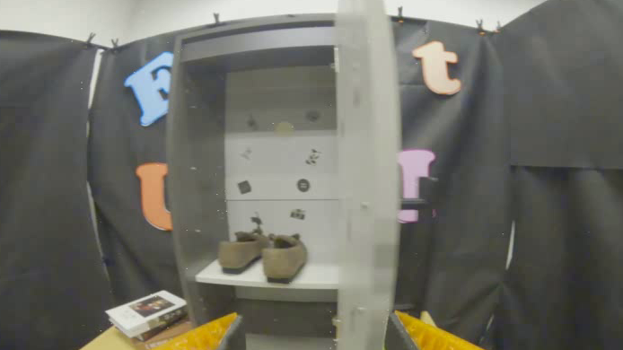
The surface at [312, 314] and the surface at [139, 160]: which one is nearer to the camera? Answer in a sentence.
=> In the comparison between the surface at [312, 314] and the surface at [139, 160], the closer to the camera is the surface at [312, 314].
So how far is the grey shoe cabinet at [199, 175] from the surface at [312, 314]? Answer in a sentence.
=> Measured point to point, the grey shoe cabinet at [199, 175] and the surface at [312, 314] are 0.548 m apart.
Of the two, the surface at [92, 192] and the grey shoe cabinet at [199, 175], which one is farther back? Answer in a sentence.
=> Between the grey shoe cabinet at [199, 175] and the surface at [92, 192], the one that lies farther from the camera is the surface at [92, 192].
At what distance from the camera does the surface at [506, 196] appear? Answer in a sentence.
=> From where the picture was taken, the surface at [506, 196] is about 0.973 m away.
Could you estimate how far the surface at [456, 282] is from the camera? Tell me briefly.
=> The scene depth at the surface at [456, 282] is 0.996 m.
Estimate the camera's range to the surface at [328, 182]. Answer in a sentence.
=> The surface at [328, 182] has a depth from the camera of 0.794 m.
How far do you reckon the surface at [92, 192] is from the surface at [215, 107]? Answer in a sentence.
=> From the surface at [92, 192] to the surface at [215, 107] it is 0.840 m.
